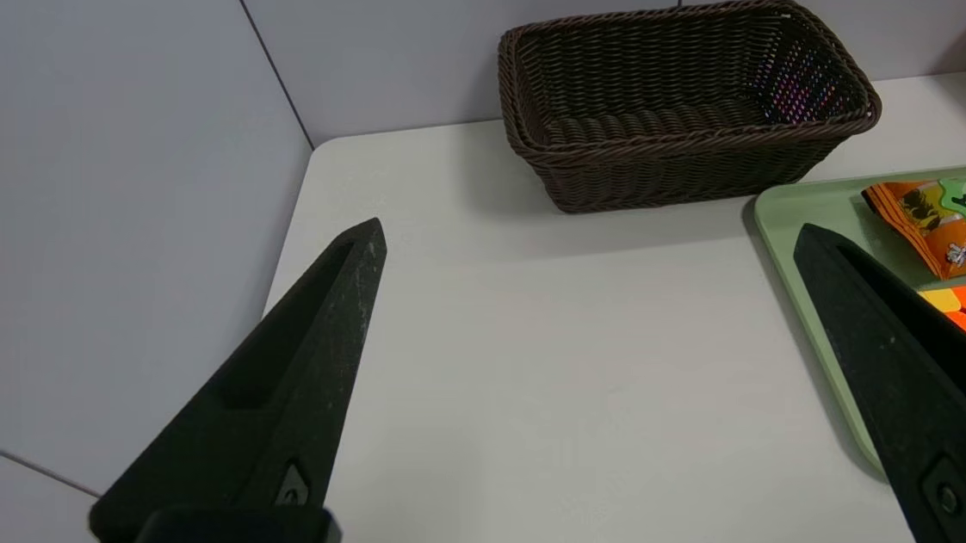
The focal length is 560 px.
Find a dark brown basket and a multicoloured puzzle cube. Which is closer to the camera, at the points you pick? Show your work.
Dark brown basket: at (675, 105), depth ≈ 59.4 cm
Multicoloured puzzle cube: at (958, 301), depth ≈ 35.3 cm
Comparison: 35.3 < 59.4
Answer: multicoloured puzzle cube
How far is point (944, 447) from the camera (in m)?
0.08
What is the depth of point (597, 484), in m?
0.35
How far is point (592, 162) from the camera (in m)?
0.42
